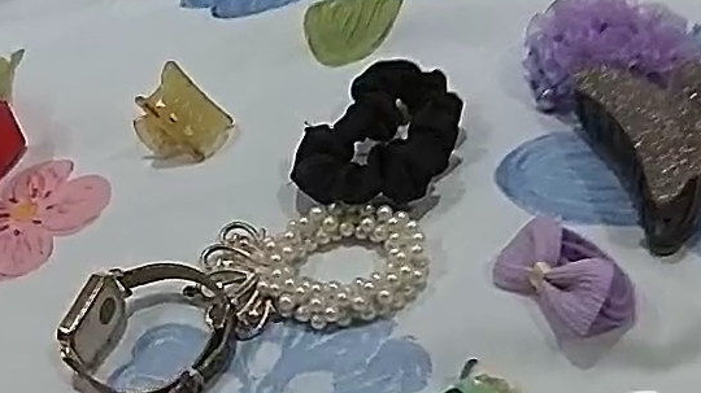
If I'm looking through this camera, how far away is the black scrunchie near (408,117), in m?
Approximately 0.337 meters
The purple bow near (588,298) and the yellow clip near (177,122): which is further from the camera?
The yellow clip
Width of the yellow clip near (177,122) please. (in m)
Approximately 0.039 meters
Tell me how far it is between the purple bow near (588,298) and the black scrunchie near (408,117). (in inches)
Approximately 5.0 inches
